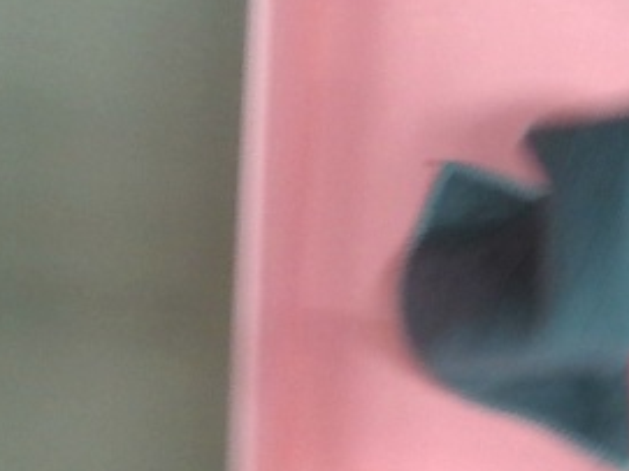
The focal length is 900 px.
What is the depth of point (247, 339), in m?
0.36
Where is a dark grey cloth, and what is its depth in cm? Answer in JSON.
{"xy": [534, 286], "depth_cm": 38.1}
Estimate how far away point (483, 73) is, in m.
0.42
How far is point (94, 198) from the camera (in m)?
0.45
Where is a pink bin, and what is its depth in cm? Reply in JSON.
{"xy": [437, 8], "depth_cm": 41.2}
